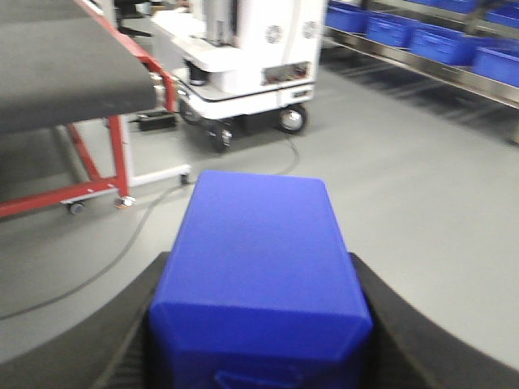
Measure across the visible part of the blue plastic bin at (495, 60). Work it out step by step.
True size ≈ 17.6 cm
Opposite edges: (495, 49), (495, 79)
Size in pixels = 79 − 49 = 30 px
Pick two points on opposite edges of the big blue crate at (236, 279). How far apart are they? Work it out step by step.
True size ≈ 4.7 cm
Opposite edges: (160, 279), (357, 279)
Size in pixels = 357 − 160 = 197 px
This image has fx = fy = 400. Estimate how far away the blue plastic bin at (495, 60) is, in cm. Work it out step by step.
Depth = focal length × true size ÷ size in pixels = 400 × 17.6 ÷ 30 = 234.7 cm
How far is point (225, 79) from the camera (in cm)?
202.2
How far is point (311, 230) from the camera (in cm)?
11.5
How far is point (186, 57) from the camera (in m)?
2.046
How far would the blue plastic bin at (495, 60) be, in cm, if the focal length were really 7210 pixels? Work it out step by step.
Depth = focal length × true size ÷ size in pixels = 7210 × 17.6 ÷ 30 = 4229.9 cm
